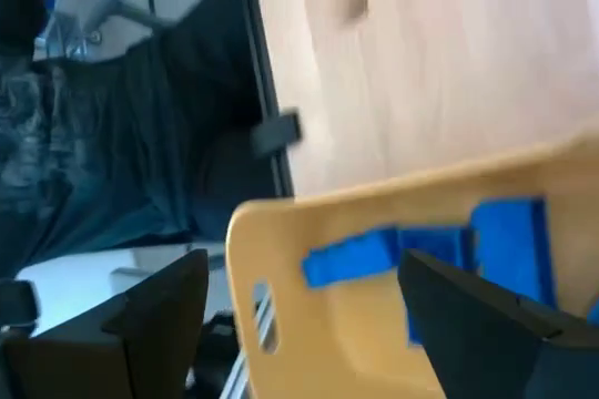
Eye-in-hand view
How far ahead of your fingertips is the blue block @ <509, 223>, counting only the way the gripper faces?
44 mm from the fingertips.
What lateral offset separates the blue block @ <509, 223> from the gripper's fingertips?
Roughly 93 mm to the right.
